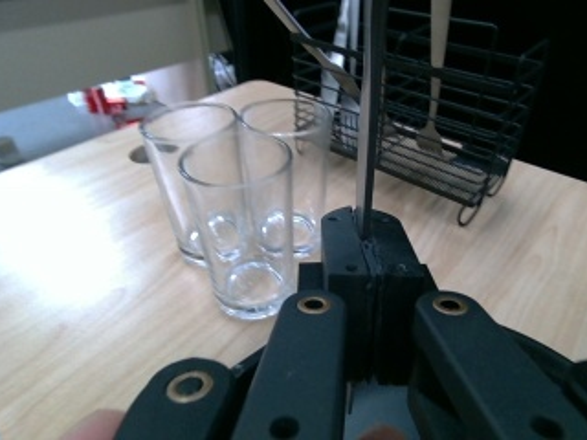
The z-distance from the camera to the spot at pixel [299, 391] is 0.055 metres.
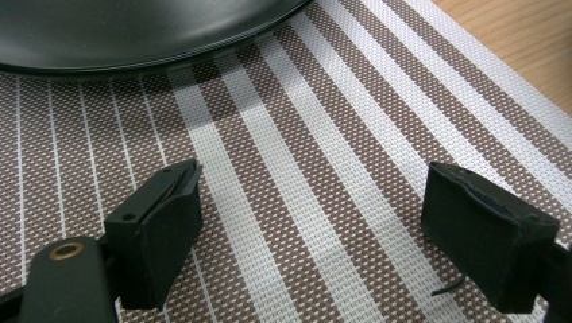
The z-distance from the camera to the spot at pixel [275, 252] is 0.097 metres.
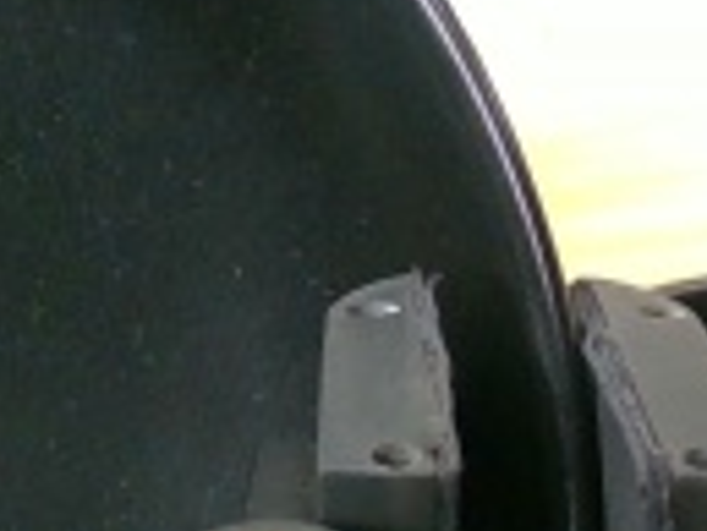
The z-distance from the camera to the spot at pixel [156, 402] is 0.165 metres.
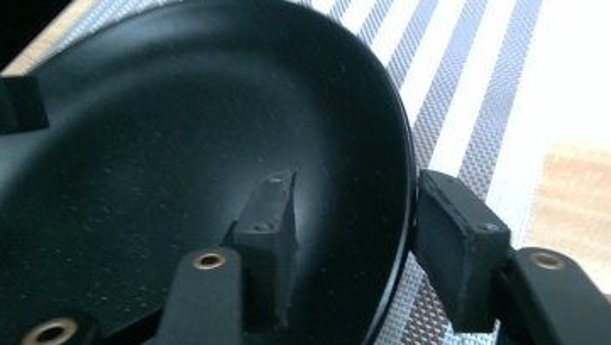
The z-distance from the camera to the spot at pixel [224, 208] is 0.140 metres.
